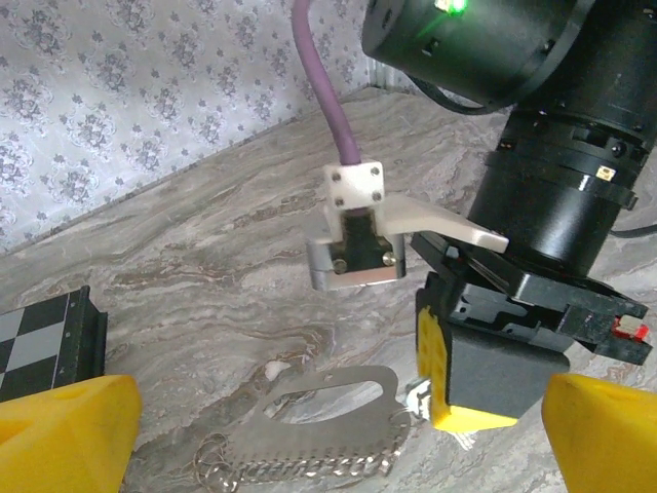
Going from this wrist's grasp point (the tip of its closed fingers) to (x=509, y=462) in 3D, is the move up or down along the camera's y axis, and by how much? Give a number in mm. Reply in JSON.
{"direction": "down", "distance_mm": 110}

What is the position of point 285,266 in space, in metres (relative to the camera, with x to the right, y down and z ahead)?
(-0.053, 0.021, 0.447)

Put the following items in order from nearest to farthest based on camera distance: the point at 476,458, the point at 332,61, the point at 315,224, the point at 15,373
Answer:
the point at 315,224
the point at 476,458
the point at 15,373
the point at 332,61

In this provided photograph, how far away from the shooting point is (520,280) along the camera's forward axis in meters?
0.134

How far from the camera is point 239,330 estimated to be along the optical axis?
385 millimetres

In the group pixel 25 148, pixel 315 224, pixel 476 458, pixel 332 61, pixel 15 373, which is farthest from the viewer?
pixel 332 61

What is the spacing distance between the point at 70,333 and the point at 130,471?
0.135 metres

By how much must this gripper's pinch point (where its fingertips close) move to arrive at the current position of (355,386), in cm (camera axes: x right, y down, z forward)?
(1.7, 7.8, 23.2)

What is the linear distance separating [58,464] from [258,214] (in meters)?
0.477

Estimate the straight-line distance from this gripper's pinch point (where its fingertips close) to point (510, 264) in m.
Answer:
0.083

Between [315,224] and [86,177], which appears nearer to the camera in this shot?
[315,224]

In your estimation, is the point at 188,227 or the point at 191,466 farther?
the point at 188,227

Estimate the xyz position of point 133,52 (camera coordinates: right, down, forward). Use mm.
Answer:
(-288, -280, 574)

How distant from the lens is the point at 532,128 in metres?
0.160

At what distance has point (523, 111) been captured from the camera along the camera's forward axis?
0.164 metres

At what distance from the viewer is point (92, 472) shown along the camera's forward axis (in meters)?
0.078

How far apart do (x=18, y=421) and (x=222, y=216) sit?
0.486 meters

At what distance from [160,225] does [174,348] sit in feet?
0.740

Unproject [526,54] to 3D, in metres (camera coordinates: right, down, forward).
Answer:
(0.064, -0.064, 0.133)

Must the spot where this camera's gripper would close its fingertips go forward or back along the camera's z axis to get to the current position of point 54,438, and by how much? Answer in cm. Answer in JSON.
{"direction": "back", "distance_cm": 2.5}

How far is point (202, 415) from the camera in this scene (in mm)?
320

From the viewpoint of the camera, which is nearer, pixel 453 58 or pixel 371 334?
pixel 453 58

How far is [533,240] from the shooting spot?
0.522 feet

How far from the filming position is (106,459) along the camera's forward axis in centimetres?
8.2

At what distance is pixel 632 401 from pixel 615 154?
112 mm

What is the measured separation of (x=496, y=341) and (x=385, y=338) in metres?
0.194

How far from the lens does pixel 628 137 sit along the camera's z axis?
0.485 feet
